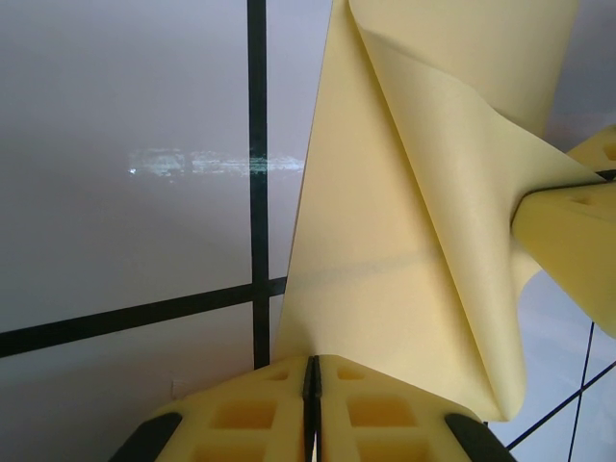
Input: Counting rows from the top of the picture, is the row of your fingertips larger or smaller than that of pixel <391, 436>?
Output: Smaller.
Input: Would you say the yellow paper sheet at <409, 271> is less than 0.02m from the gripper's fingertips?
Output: No.
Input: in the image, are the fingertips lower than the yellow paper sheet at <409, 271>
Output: Yes.
